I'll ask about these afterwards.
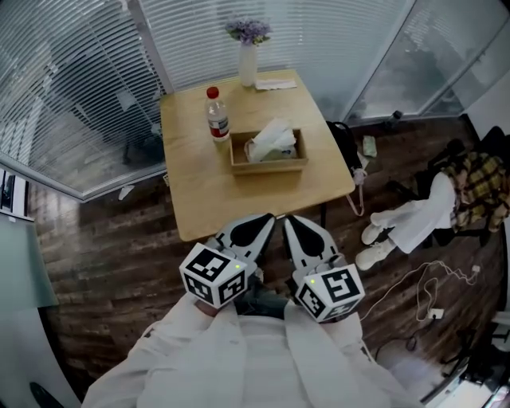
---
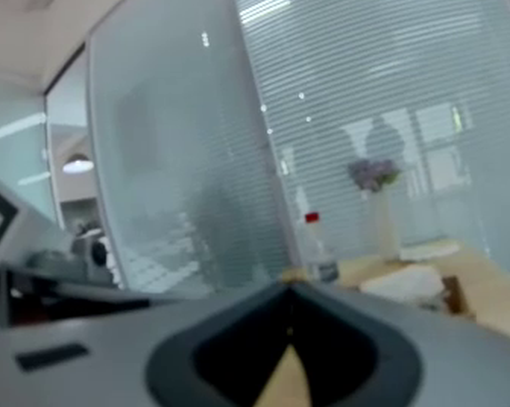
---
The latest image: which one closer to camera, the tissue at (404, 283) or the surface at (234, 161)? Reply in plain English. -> Between the tissue at (404, 283) and the surface at (234, 161), the one closer to the camera is the tissue at (404, 283).
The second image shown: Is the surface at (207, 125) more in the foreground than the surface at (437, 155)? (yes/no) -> No
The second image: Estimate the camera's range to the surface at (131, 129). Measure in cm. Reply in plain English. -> From where the picture was taken, the surface at (131, 129) is about 107.0 cm away.
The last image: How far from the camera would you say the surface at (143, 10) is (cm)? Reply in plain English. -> The estimated depth of the surface at (143, 10) from the camera is 94.9 cm.
